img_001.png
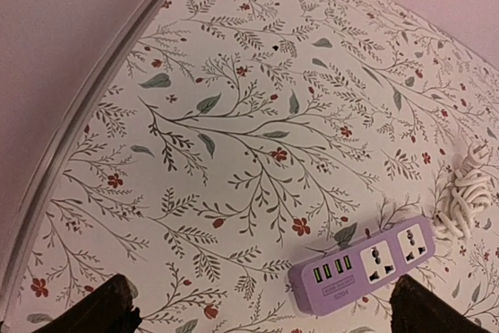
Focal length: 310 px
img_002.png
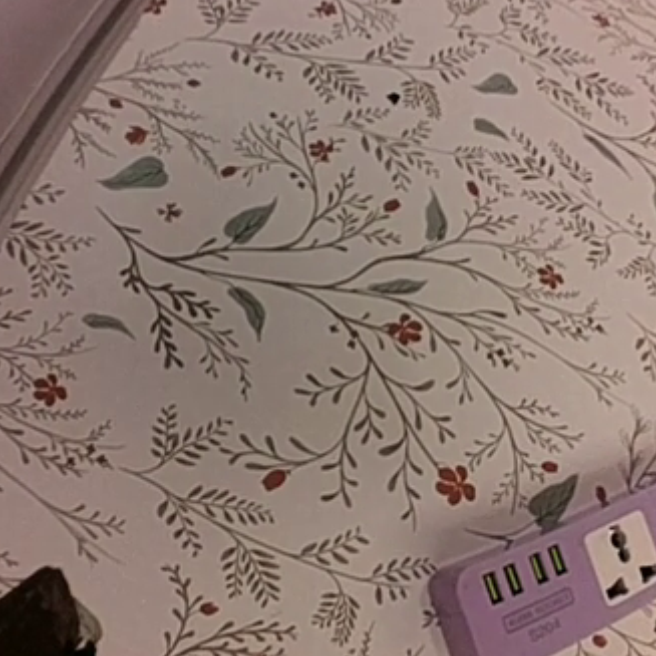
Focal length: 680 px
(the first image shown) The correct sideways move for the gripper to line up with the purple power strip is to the right.
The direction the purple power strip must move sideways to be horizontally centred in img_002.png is left.
